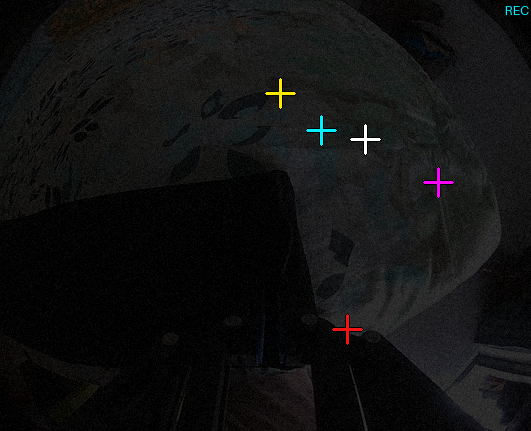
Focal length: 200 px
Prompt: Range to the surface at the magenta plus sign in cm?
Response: 16.8

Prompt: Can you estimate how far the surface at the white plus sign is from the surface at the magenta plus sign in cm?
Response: 10.3

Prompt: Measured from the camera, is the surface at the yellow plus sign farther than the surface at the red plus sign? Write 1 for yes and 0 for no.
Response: 1

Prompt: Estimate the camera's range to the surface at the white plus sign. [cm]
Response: 17.4

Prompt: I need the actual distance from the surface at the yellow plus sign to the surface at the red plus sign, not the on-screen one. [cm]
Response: 23.3

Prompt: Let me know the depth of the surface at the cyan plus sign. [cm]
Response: 17.3

